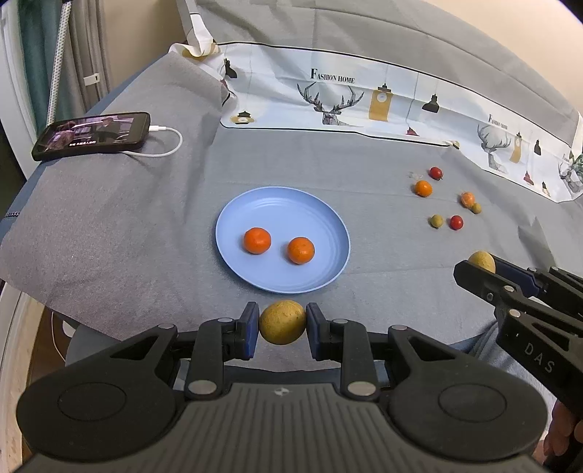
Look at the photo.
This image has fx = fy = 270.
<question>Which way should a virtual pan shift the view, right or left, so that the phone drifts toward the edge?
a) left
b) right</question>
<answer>b</answer>
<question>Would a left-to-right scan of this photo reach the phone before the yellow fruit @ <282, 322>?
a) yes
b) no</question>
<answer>a</answer>
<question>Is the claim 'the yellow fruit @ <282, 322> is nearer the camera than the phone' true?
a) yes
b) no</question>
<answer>a</answer>
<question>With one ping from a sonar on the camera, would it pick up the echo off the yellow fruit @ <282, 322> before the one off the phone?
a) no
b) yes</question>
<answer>b</answer>
